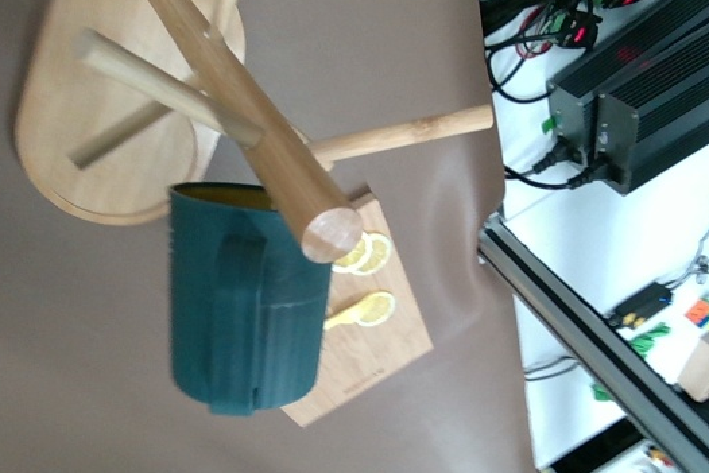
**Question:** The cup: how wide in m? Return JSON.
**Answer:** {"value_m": 0.067}

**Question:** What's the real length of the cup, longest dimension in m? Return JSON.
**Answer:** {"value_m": 0.100}

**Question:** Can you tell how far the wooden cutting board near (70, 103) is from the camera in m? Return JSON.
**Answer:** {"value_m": 0.369}

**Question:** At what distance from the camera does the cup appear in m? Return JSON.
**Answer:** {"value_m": 0.200}

